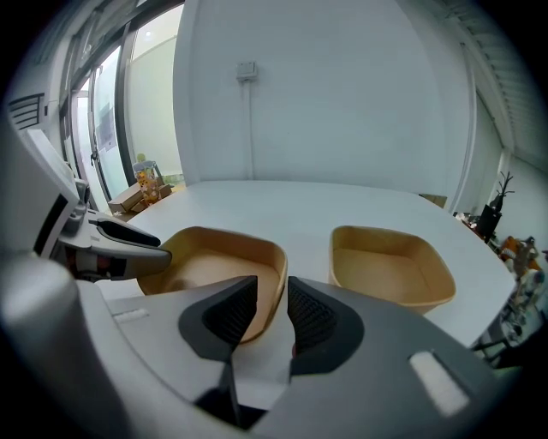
Report the depth value at the tan container near [206, 258]. (Unit: inches)
Answer:
About 6 inches
Between the spot at [191, 122] and the spot at [389, 201], which is further from where the shot was taken?
Answer:
The spot at [191, 122]
how far between the tan container near [206, 258] and the spot at [360, 136]
(Unit: inches)
Answer:
About 29 inches
The spot at [378, 174] or the spot at [360, 136]: which one is nearer the camera?
Answer:
The spot at [360, 136]
Depth comparison between the spot at [203, 252] and the spot at [240, 134]: which is farther?
Answer:
The spot at [240, 134]
What's the z-distance of the spot at [366, 153] from the camera? (Unit: inches)
Answer:
About 21 inches
